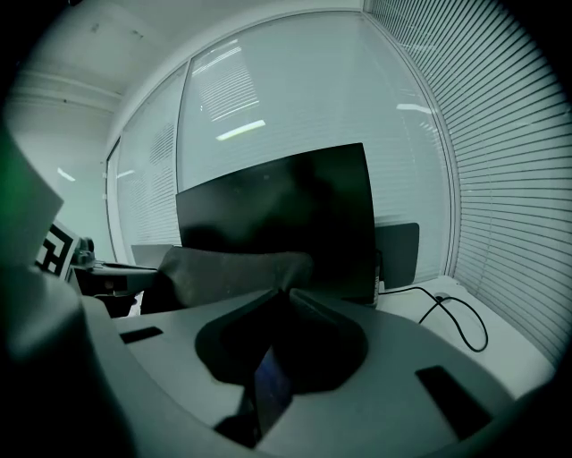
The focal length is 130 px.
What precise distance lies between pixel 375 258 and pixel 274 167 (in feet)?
0.986

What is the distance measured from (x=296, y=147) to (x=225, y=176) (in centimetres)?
27.2

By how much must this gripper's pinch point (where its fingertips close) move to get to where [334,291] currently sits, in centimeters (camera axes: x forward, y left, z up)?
(17.6, -11.7, -9.5)

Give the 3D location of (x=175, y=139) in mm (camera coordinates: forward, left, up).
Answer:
(568, 644, 501)

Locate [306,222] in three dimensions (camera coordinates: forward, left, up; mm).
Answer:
(285, -41, 9)

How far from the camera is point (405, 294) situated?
357 millimetres

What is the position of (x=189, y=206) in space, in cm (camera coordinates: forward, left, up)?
(38.5, 32.1, 6.7)

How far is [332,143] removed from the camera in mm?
412

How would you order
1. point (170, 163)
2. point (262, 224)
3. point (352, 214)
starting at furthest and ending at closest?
point (170, 163)
point (262, 224)
point (352, 214)

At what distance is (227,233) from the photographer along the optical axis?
1.135 ft

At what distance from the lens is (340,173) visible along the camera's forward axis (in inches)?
9.95

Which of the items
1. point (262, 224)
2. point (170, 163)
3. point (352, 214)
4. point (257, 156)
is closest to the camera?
point (352, 214)

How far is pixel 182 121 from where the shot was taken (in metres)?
0.548

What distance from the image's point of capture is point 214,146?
513 mm

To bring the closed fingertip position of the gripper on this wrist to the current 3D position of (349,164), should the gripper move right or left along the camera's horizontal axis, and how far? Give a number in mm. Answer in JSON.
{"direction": "right", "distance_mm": 133}

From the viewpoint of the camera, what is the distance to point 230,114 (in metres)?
0.475

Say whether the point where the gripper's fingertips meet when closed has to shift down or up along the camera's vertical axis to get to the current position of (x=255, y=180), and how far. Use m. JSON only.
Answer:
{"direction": "up", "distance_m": 0.163}

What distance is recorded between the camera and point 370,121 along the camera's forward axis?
366 millimetres

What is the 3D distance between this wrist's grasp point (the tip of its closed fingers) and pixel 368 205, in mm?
240

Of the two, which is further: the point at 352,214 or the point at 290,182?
the point at 290,182

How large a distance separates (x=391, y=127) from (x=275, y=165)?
466mm

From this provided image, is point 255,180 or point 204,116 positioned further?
point 204,116

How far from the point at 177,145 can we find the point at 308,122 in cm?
72.8

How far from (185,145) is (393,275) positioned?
1.108m

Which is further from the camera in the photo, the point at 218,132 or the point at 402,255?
the point at 218,132

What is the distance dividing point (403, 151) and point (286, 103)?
0.475 meters

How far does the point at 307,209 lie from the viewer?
0.281m
